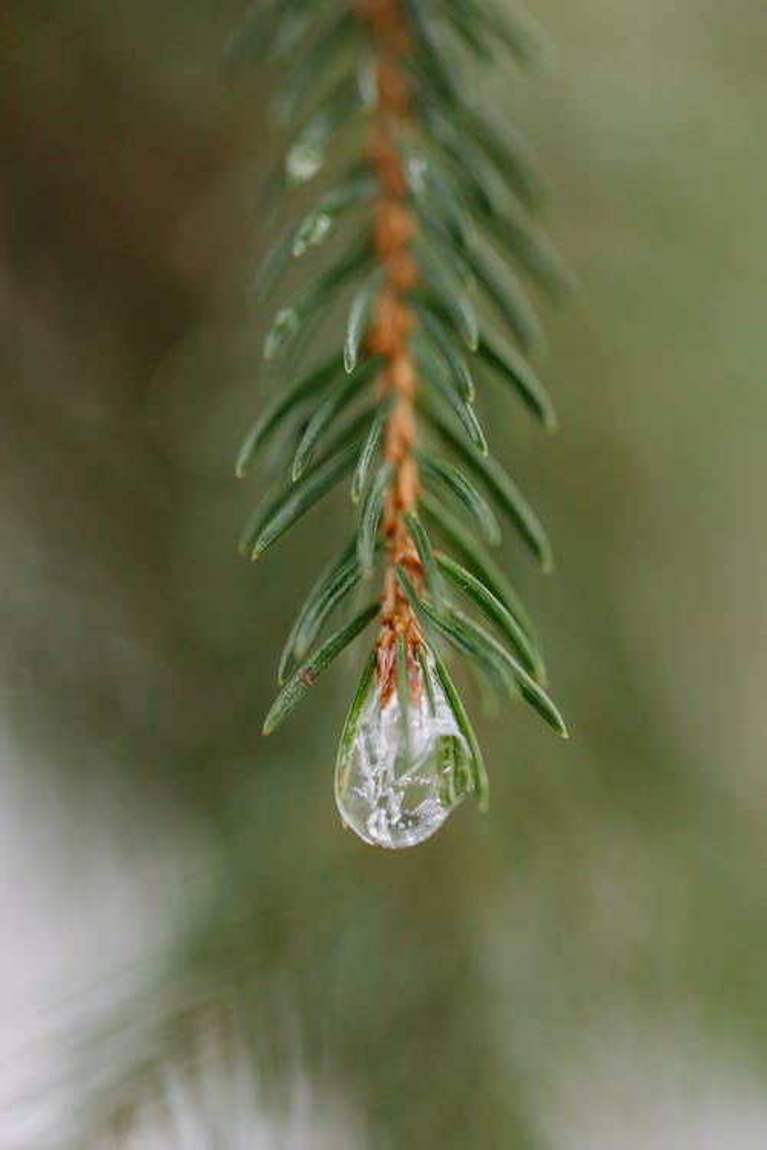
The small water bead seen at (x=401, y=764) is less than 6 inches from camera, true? yes
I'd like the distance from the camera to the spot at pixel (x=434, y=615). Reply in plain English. Along the camera's viewing axis, the spot at pixel (x=434, y=615) is 9.8 centimeters out.
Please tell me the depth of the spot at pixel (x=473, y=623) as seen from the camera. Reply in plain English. From the viewpoint of this photo, the spot at pixel (x=473, y=623) is 10.0 centimeters away.
